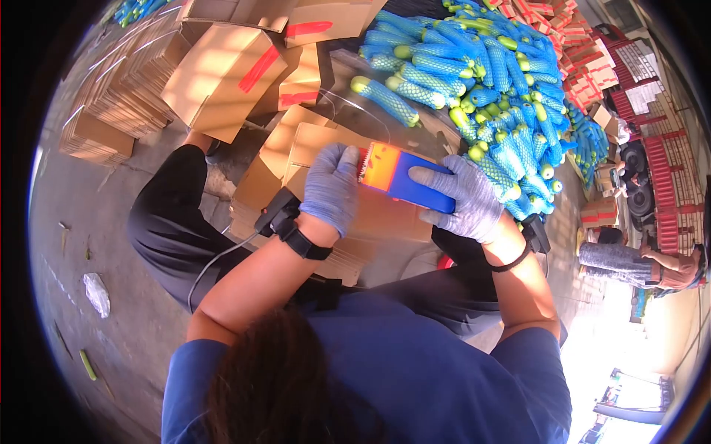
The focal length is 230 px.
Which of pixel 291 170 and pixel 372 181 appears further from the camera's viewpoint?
pixel 291 170

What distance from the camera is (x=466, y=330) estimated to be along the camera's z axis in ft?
1.432

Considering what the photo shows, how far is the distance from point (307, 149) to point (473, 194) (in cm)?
26.8

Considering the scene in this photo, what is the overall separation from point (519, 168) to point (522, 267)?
2.442ft

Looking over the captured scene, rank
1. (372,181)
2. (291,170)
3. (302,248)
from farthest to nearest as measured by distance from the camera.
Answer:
(291,170)
(372,181)
(302,248)

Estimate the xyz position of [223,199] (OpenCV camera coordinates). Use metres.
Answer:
(-0.498, -0.089, 0.621)

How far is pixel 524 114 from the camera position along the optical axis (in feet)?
2.585

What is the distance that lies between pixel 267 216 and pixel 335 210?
94mm

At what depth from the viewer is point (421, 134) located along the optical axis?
34.53 inches

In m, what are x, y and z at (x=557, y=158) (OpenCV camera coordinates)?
(0.939, -0.350, 0.851)

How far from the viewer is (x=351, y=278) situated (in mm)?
694

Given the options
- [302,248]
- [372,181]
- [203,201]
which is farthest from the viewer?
[203,201]

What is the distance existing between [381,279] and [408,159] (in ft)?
1.823

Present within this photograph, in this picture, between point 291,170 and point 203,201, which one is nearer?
point 291,170

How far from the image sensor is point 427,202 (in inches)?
11.77

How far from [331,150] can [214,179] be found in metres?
0.584

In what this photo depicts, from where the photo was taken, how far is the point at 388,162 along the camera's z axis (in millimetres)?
276

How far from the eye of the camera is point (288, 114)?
0.601m

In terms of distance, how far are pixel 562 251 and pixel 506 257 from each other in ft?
4.827

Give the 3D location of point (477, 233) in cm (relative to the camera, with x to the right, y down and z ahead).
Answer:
(15.0, 1.0, 31.1)

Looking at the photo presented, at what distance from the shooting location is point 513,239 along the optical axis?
30.9 cm

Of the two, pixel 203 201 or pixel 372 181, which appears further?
pixel 203 201

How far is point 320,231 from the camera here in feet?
0.856
